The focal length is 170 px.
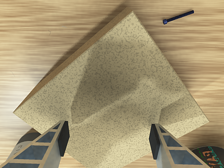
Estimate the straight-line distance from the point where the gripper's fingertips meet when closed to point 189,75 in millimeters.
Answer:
108

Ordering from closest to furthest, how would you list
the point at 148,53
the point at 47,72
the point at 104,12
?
the point at 148,53
the point at 104,12
the point at 47,72

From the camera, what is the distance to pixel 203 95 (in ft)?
0.64

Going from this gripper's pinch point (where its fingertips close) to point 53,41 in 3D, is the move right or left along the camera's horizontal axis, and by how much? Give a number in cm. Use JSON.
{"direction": "left", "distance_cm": 5.7}

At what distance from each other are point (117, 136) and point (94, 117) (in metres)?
0.03

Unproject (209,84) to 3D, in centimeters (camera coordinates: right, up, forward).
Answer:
(11.0, -0.1, 18.9)

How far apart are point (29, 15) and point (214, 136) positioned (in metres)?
0.26

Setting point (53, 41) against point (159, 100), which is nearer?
point (159, 100)

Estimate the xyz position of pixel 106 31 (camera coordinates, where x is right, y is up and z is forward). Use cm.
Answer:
(-0.4, 4.0, 12.4)

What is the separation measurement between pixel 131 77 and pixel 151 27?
0.204 feet

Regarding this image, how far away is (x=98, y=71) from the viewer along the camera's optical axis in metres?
0.13

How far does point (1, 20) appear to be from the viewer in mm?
158

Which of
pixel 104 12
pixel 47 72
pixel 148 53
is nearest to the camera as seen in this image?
pixel 148 53

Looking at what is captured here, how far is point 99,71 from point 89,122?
0.05 meters

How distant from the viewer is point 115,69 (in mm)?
126

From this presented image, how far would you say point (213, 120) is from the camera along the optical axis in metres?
0.21

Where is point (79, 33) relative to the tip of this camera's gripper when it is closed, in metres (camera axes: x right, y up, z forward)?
(-0.030, 0.088, 0.021)

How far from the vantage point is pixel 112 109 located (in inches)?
5.66

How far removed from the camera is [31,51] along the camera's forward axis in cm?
17.2

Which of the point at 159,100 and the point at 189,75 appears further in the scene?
the point at 189,75

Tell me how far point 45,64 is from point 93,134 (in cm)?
8.9

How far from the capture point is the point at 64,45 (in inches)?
6.63

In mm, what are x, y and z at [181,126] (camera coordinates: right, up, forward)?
(64, -39, 152)

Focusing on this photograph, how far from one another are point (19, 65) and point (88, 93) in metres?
0.09

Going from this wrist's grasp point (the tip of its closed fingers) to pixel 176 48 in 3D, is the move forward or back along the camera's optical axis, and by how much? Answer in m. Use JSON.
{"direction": "forward", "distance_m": 0.027}

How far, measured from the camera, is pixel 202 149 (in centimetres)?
22.4
